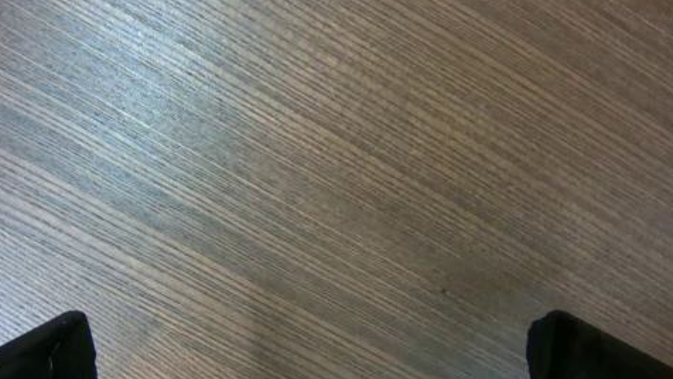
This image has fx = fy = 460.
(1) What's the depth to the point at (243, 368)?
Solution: 19 cm
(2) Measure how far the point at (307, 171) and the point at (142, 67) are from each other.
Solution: 8 cm
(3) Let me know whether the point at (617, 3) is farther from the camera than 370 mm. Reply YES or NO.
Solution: NO
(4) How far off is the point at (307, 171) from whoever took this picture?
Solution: 19 cm
